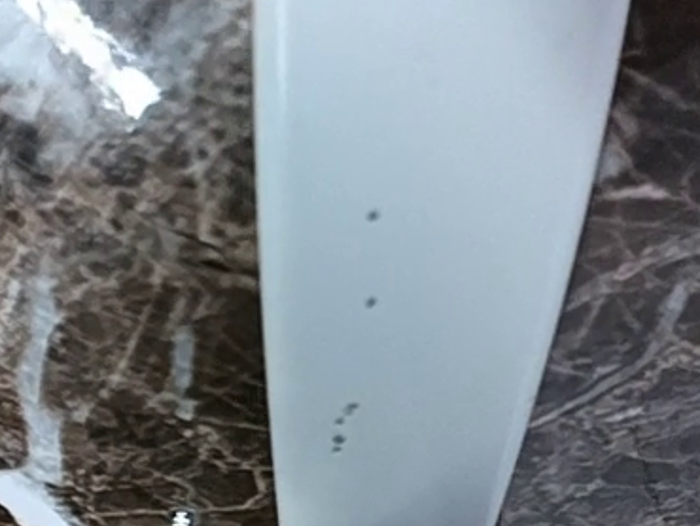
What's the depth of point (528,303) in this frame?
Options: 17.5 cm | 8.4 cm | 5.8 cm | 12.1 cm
5.8 cm

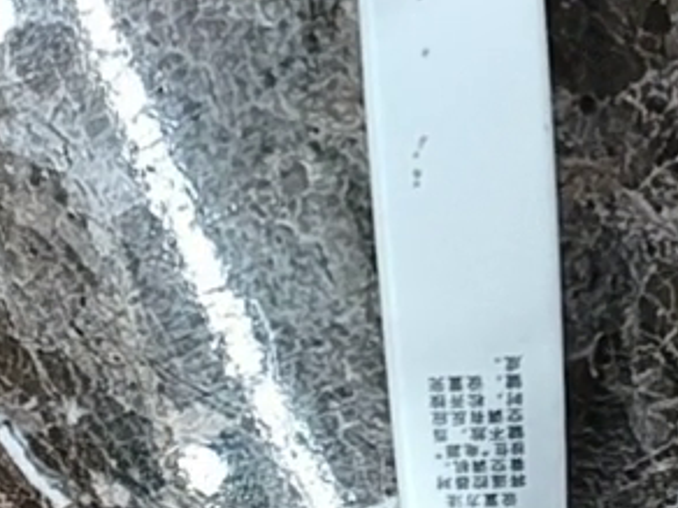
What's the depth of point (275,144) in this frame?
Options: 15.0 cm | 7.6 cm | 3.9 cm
15.0 cm

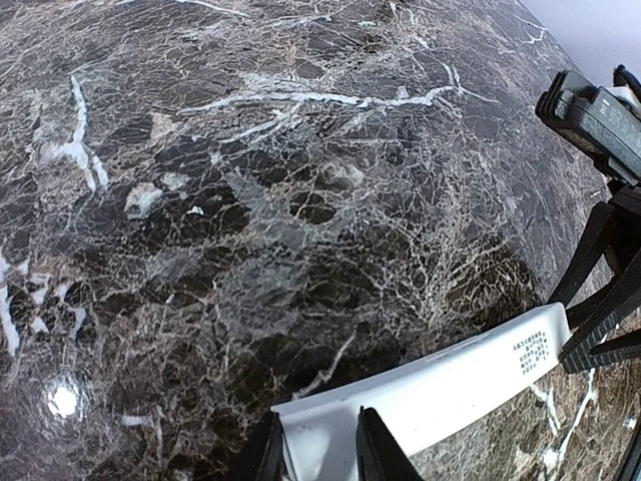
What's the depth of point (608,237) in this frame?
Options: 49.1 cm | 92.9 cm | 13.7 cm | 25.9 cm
13.7 cm

